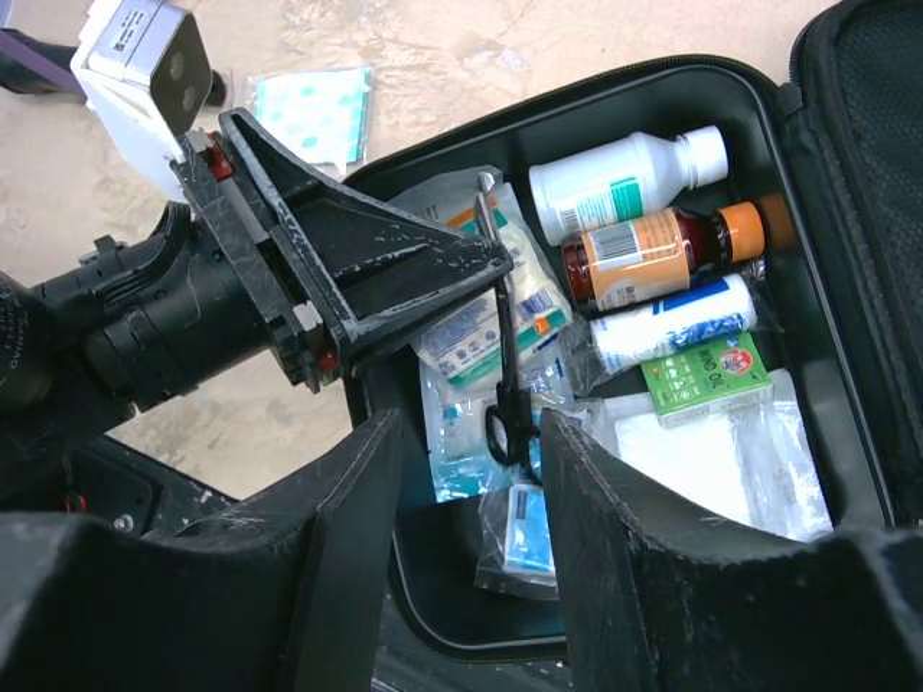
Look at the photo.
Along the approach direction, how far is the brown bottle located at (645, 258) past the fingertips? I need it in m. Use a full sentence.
To be level with the brown bottle located at (645, 258), the gripper must still advance 0.138 m.
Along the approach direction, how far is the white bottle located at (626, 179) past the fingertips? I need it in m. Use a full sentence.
To be level with the white bottle located at (626, 179), the gripper must still advance 0.173 m.
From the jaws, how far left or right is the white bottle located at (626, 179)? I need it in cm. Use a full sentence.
Measured left/right from the fingertips, the white bottle located at (626, 179) sits 8.0 cm to the right.
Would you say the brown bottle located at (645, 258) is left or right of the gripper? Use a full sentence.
The lateral correction needed for the brown bottle located at (645, 258) is to the right.
